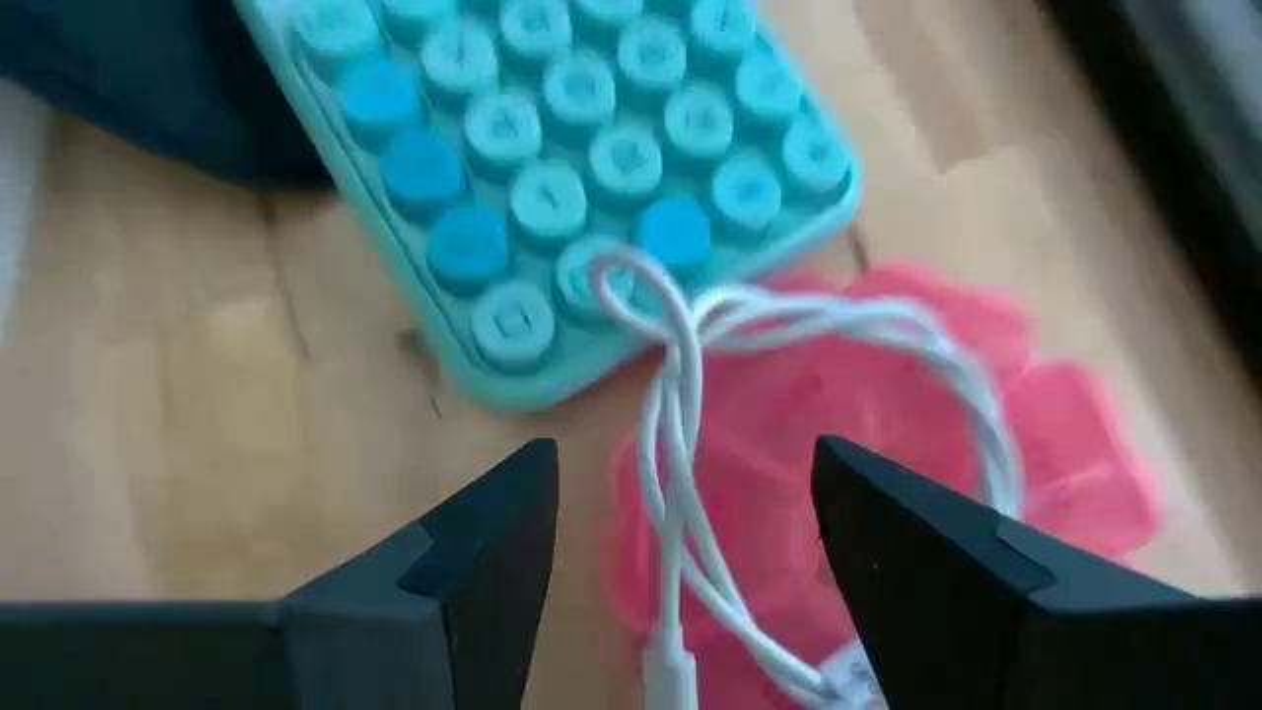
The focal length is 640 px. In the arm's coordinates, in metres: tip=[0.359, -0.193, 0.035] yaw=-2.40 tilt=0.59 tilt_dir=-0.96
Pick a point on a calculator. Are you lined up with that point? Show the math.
Calculator: at (541, 129)
Spot straight below the gripper: (658, 476)
Gap right in the picture ≈ -0.029 m
Gap up in the picture ≈ 0.075 m
Picture right, in the arm's axes = (cos(yaw), sin(yaw)) = (cos(-2.40), sin(-2.40)) = (-0.737, -0.675)
Picture up, in the arm's axes = (-sin(yaw), cos(yaw)) = (0.675, -0.737)
Move = gap right × picture right + gap up × picture up = -0.029 × (-0.737, -0.675) + 0.075 × (0.675, -0.737) = (0.072, -0.036) m
Target = tip + move = (0.359, -0.193) + (0.072, -0.036) = (0.431, -0.229) m
Distance to move = √(0.072² + (-0.036)²) = 0.080 m
Lined up (within 0.02 m)? 0.080 ≥ 0.02, so no
